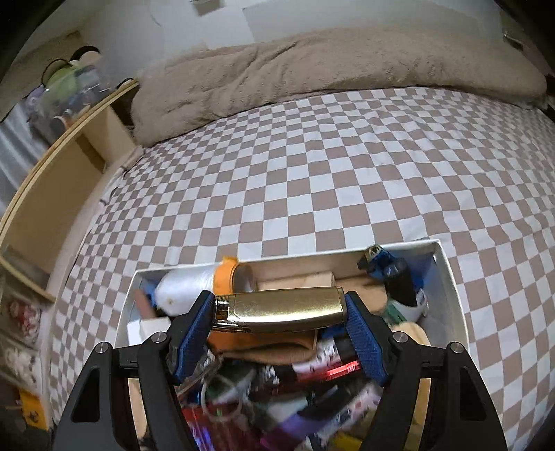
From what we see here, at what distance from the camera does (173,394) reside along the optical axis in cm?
4.8

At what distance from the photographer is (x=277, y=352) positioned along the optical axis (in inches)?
4.73

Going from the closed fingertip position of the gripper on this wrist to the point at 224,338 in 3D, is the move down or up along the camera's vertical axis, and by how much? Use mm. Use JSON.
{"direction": "down", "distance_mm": 30}

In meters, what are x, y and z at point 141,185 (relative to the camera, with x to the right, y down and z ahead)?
(-0.414, -0.159, 0.529)

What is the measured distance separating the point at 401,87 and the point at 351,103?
22.2 centimetres

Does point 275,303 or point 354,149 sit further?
point 354,149

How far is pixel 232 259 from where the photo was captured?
0.159 m

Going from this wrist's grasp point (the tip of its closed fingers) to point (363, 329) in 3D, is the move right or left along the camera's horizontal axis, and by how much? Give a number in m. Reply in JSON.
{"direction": "right", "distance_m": 0.035}

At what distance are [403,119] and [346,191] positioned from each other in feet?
0.947

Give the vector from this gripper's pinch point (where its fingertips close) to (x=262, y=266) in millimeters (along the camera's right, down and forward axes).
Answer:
(-14, -14, 37)

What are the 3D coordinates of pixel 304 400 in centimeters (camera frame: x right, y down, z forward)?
(1.6, 10.6, 11.0)

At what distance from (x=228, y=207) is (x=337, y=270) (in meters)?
0.265

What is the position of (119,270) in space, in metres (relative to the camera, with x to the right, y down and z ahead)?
(-0.345, 0.068, 0.364)

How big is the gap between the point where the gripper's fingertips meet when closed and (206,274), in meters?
0.062

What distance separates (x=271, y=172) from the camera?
388 mm

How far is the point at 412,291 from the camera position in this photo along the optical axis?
14.3 cm

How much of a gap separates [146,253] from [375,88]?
2.511 ft

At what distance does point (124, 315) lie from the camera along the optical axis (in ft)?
0.586

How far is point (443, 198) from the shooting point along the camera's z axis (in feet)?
0.833

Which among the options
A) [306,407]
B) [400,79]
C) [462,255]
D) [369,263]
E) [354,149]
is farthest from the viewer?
[400,79]

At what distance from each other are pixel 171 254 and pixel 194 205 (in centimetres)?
11.1

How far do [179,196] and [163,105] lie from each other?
45.8 centimetres

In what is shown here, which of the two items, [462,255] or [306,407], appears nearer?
[306,407]

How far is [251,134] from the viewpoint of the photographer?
51.2 cm

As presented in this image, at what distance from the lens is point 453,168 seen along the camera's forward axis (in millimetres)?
275

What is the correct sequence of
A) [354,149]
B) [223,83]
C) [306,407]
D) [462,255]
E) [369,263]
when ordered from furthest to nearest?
[223,83] → [354,149] → [462,255] → [369,263] → [306,407]

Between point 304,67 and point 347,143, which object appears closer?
point 347,143
